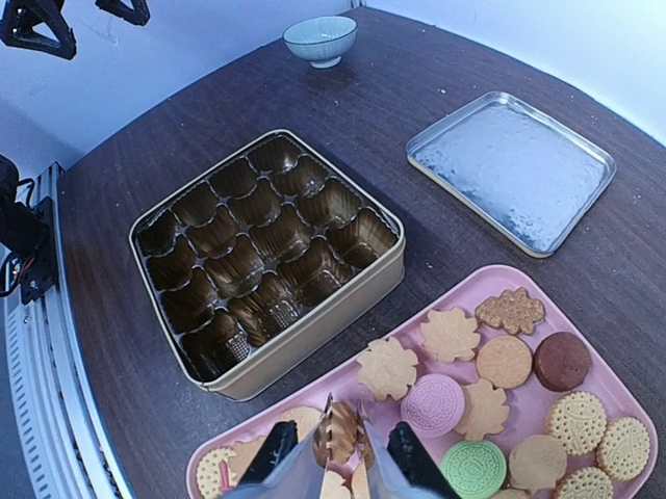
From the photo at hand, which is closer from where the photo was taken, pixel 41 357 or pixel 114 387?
pixel 114 387

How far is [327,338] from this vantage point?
0.841ft

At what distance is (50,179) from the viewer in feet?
1.564

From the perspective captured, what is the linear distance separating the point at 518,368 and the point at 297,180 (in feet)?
0.785

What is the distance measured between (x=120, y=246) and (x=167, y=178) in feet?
0.348

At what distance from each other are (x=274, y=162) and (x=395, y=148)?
0.435 feet

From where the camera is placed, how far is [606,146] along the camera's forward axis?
1.098ft

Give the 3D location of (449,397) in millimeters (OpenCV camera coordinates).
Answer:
(72, 98, 208)

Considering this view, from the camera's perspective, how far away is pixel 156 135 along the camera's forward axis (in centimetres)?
46.7

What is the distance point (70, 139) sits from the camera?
501 mm

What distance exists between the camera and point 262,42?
0.619m

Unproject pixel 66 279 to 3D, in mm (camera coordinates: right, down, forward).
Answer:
(-335, 39, 344)

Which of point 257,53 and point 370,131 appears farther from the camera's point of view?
point 257,53

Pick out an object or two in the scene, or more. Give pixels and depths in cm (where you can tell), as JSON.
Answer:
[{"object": "ridged tan cookie", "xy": [338, 431]}, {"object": "tray", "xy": [458, 296], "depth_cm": 26.0}]

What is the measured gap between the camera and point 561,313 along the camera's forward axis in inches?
9.01

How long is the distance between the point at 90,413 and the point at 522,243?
42.1cm

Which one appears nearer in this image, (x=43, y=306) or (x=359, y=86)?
(x=43, y=306)

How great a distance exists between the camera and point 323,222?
302mm
